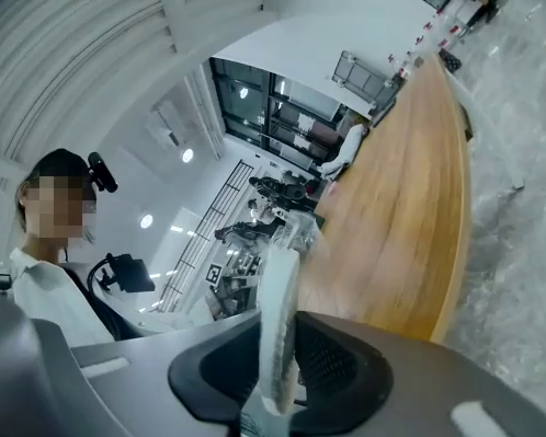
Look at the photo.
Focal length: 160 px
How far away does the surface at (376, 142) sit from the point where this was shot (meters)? 0.585 meters.
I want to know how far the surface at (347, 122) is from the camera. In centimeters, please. 310.2 centimeters.
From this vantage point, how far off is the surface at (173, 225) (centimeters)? 611.6 centimeters.
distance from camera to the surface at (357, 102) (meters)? 2.600 meters.
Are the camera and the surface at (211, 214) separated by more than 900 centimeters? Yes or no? No.
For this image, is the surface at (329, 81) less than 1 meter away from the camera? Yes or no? No.
